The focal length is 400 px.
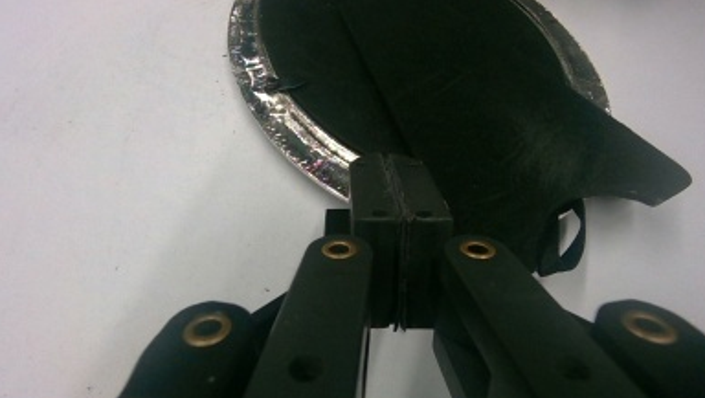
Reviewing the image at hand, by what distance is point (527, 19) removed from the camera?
0.529ft

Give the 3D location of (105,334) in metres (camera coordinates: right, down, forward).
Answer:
(-0.070, 0.039, 0.113)

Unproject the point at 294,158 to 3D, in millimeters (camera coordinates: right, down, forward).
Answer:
(-18, -13, 127)

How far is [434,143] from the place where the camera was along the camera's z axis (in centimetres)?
12.5

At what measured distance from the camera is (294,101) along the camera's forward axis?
0.137 meters

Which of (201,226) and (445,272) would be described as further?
(201,226)

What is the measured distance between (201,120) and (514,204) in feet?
0.378

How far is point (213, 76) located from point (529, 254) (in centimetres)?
13.6

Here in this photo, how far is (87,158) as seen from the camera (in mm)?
146

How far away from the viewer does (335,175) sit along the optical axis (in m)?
0.119

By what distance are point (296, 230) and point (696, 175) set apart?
0.439ft

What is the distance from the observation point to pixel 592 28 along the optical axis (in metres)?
0.169

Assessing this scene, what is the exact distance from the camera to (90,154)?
0.480 ft

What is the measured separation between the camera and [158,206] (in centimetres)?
13.4

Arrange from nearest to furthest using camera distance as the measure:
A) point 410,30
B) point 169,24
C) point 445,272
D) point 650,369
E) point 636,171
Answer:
point 650,369 < point 445,272 < point 636,171 < point 410,30 < point 169,24

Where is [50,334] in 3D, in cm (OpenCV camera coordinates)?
(-8.7, 3.9, 11.4)

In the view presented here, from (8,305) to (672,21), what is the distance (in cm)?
26.8

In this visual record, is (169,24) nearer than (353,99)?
No

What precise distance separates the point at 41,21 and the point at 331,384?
0.738 feet

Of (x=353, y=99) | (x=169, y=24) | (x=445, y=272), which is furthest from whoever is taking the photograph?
(x=169, y=24)

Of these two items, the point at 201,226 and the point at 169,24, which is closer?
the point at 201,226

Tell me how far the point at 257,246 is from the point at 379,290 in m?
0.058

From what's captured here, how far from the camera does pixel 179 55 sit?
0.171 m
